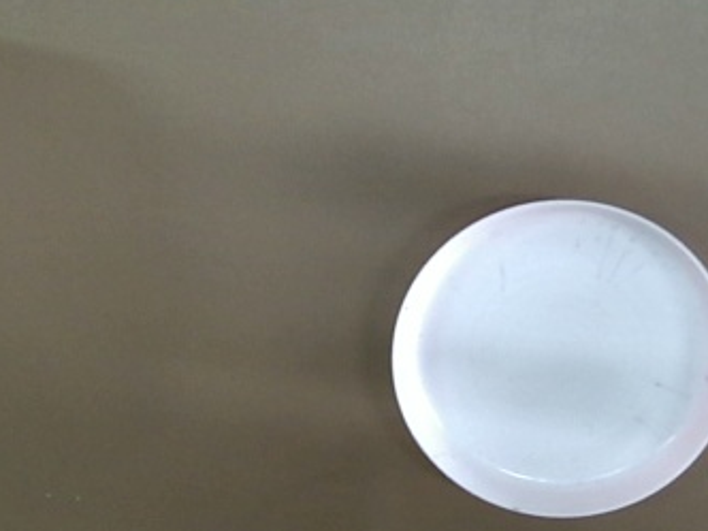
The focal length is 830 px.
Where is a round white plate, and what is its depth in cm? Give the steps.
Position in the image: (568, 346)
Endpoints: (562, 201), (562, 517)
Span in pixels = 517 − 201 = 316 px
Actual span ≈ 18.4 cm
Depth = focal length × actual span ÷ span in pixels = 830 × 18.4 ÷ 316 = 48.3 cm
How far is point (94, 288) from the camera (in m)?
0.49
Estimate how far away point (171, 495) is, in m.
0.53
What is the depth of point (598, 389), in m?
0.47
